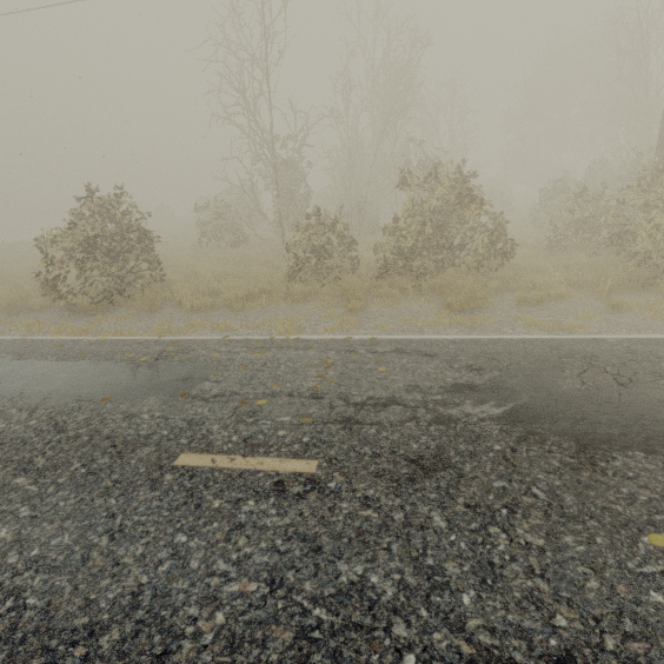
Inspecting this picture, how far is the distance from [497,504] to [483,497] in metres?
0.12

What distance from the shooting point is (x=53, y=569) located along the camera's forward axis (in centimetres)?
299

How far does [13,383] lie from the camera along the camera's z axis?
6109 millimetres

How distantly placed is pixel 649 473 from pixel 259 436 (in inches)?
148

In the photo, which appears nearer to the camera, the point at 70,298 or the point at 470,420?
the point at 470,420

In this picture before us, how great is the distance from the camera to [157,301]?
10.1 metres

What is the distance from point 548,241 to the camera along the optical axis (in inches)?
491

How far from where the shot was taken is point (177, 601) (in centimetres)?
268

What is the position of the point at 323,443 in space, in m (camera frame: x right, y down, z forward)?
(-0.09, 1.19, 4.11)

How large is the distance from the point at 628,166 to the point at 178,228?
31257mm

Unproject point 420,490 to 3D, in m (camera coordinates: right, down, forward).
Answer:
(0.79, 1.40, 3.39)

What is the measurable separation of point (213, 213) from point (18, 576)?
17502 millimetres

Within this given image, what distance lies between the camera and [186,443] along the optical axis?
429 cm

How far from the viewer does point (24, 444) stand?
450 centimetres

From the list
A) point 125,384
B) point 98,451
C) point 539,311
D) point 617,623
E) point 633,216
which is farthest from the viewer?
point 633,216

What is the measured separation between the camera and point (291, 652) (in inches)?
92.3

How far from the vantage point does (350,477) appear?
11.8 ft

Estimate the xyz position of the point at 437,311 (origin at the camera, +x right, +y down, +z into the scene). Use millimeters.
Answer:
(2394, -479, 8480)

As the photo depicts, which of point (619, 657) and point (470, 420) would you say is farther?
point (470, 420)

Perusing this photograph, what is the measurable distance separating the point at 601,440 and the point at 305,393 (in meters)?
3.35

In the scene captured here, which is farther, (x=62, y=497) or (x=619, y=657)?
(x=62, y=497)

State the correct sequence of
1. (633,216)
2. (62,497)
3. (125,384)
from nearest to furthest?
(62,497), (125,384), (633,216)

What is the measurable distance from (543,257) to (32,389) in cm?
1362
